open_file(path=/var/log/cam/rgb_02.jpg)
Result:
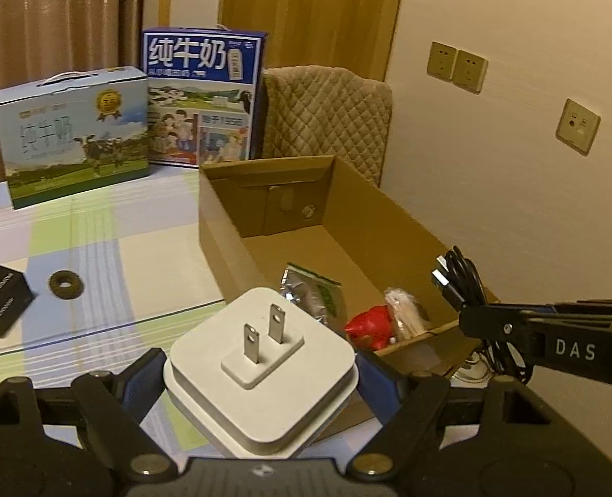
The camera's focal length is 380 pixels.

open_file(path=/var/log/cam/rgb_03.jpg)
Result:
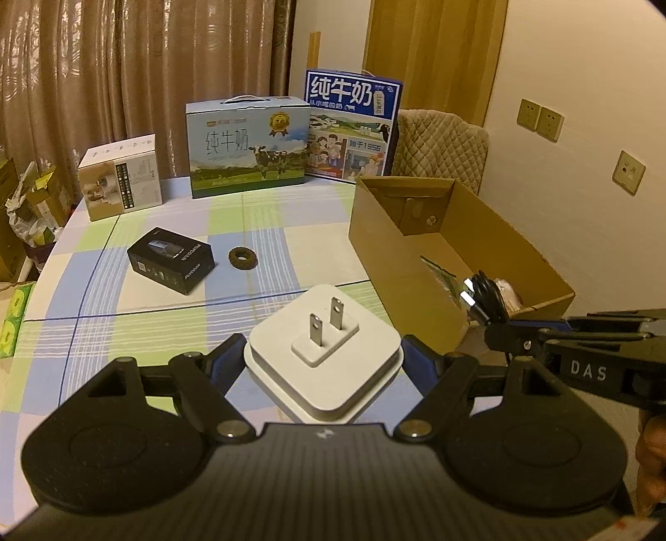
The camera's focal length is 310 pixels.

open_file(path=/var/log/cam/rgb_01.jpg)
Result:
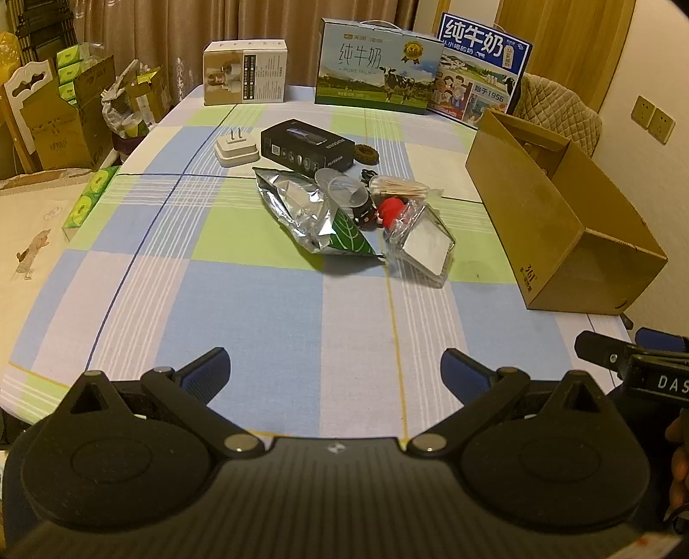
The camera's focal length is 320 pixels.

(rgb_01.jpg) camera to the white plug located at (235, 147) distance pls Approximately 17.6 inches.
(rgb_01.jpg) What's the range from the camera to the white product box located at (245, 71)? It's roughly 22.3 inches from the lens.
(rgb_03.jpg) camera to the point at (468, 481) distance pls The point at (468, 481) sits about 1.6 inches away.
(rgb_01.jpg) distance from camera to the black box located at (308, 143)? About 17.3 inches.
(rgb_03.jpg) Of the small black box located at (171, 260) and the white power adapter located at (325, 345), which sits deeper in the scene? The small black box is further away.
